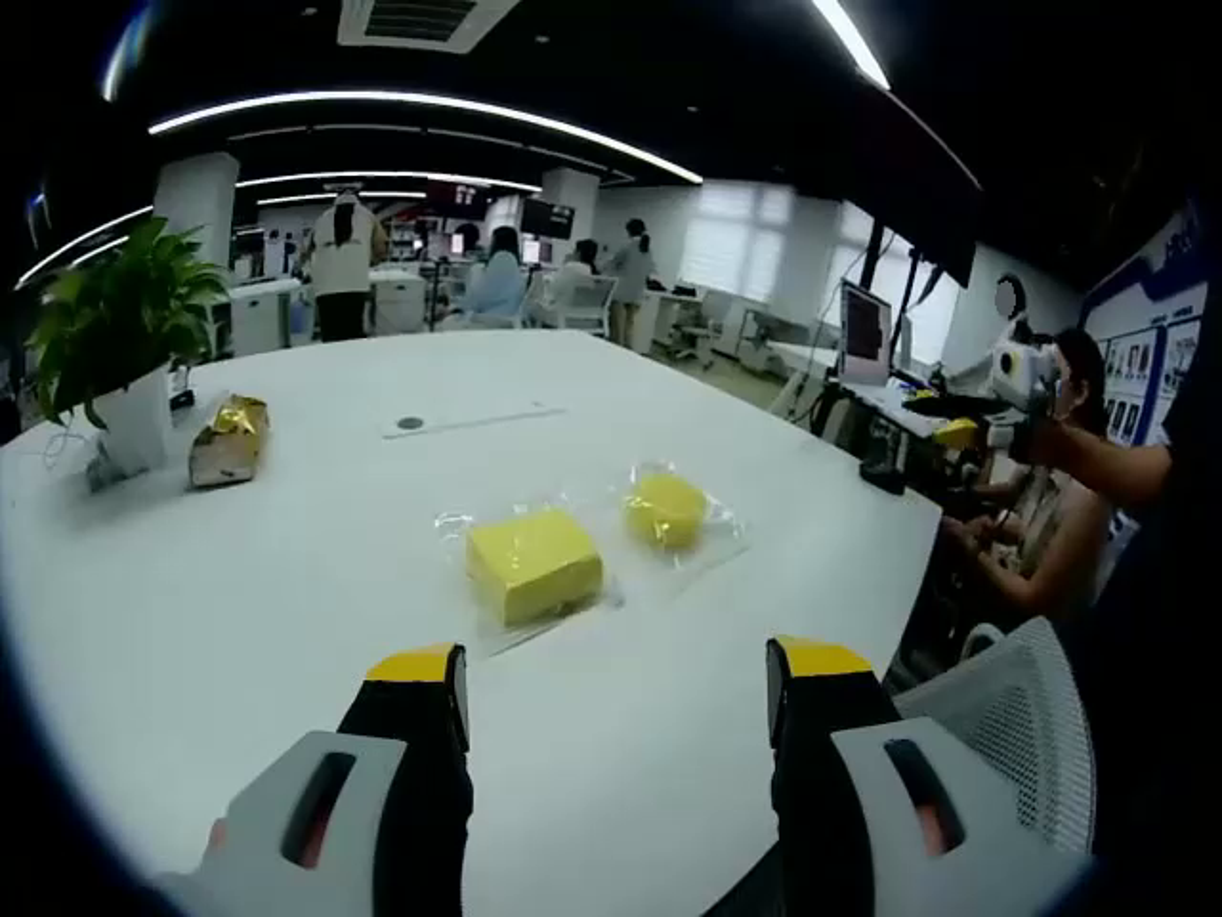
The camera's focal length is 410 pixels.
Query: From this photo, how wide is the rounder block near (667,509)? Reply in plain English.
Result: 79 millimetres, roughly.
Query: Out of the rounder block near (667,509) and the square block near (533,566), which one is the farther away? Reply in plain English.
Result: The rounder block is more distant.
